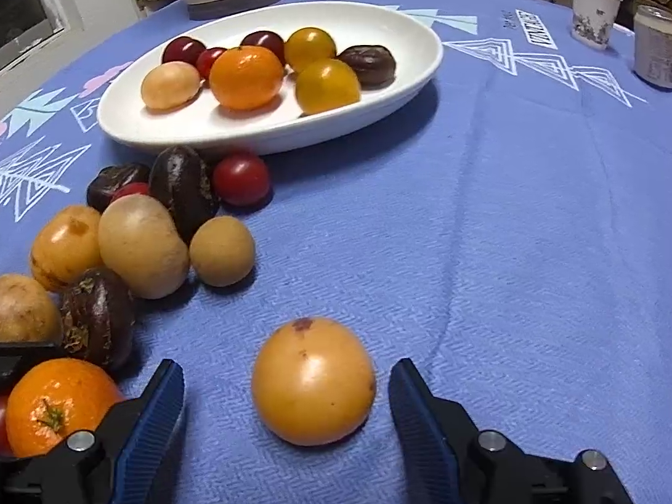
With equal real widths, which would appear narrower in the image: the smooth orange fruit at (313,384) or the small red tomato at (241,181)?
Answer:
the small red tomato
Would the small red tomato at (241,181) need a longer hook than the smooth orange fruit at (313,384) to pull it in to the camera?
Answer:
yes
